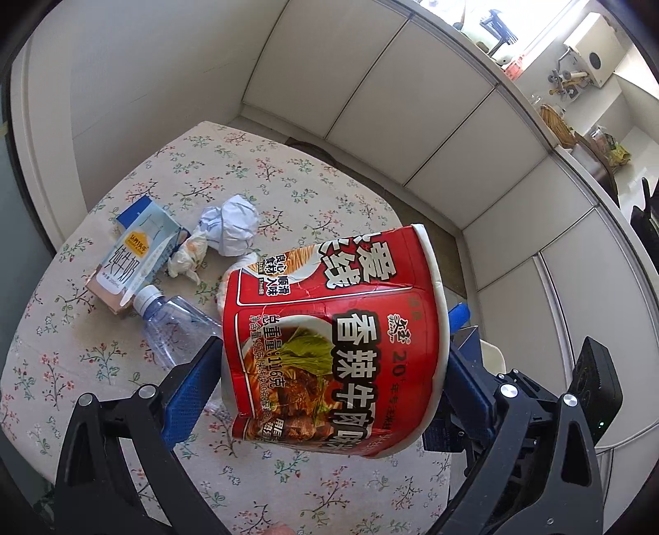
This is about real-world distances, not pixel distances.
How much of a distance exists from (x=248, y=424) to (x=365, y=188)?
50.9 centimetres

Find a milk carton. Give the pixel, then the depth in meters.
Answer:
(136, 259), 0.205 meters

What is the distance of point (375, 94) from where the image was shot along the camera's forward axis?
2.489 feet

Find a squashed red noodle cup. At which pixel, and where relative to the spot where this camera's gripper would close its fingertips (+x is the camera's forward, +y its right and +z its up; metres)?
(334,333), offset (-0.043, 0.002, 0.012)

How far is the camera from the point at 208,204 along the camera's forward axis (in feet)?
1.04

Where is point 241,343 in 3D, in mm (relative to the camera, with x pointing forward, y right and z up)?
(89, -33, -28)

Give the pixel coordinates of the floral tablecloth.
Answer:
(103, 358)

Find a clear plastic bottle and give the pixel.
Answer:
[177,329]

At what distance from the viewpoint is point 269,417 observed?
8.7 centimetres

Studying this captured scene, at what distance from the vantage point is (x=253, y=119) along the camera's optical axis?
0.94m

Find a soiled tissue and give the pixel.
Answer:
(188, 259)

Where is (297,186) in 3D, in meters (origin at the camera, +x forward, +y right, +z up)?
(0.414, -0.053, 0.141)

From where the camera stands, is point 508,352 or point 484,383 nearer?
point 484,383

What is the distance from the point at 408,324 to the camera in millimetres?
88

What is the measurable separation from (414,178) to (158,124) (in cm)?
97.5

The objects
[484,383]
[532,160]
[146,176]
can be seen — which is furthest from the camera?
[532,160]

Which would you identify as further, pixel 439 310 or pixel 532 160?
pixel 532 160

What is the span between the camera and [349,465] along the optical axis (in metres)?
0.23

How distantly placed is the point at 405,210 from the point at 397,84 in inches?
22.43

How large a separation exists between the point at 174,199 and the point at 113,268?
14.7 centimetres

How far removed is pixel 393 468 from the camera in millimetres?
248

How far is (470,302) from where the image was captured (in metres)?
0.97
